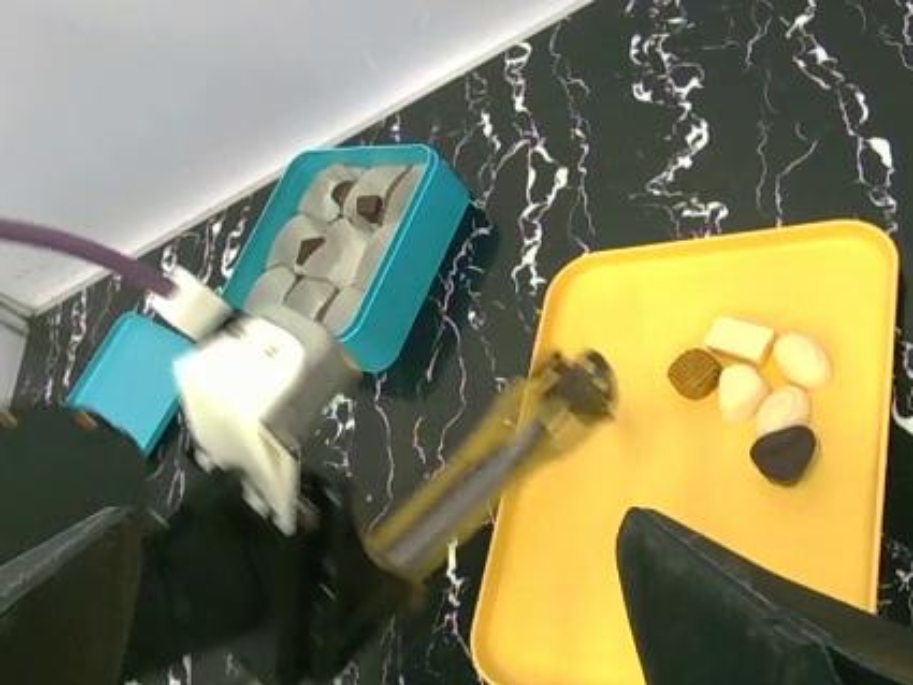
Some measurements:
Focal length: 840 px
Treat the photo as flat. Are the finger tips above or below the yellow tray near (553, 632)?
above
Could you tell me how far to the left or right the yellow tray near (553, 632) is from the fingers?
right 102 mm
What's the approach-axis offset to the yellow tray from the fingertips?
approximately 148 mm
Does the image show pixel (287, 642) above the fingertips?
no
